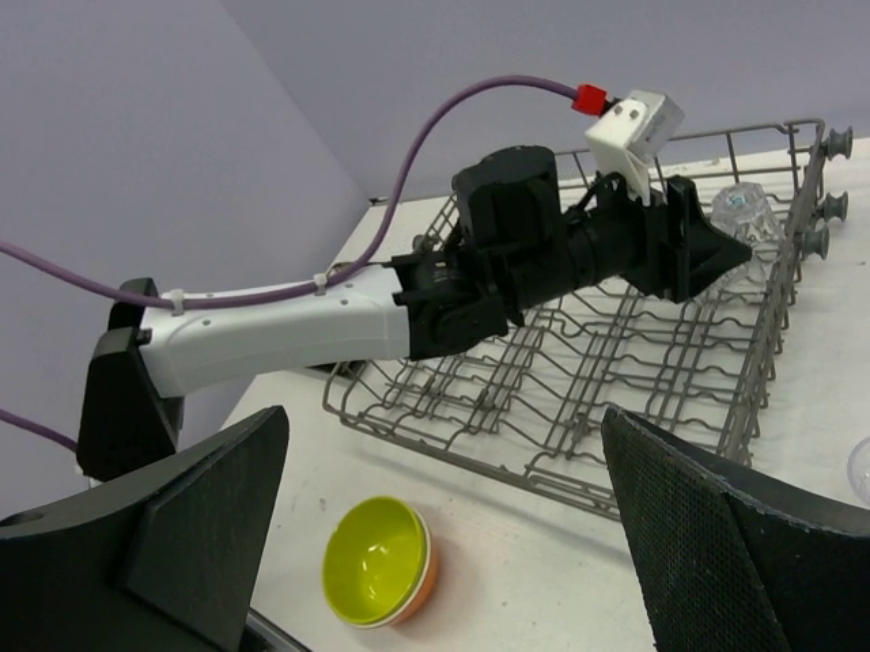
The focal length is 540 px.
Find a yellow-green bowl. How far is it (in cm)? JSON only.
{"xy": [375, 549], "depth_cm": 54.4}
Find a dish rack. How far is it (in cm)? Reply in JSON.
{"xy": [509, 410], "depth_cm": 59.6}
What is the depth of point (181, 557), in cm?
8.9
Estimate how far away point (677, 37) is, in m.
0.608
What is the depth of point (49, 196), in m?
0.714
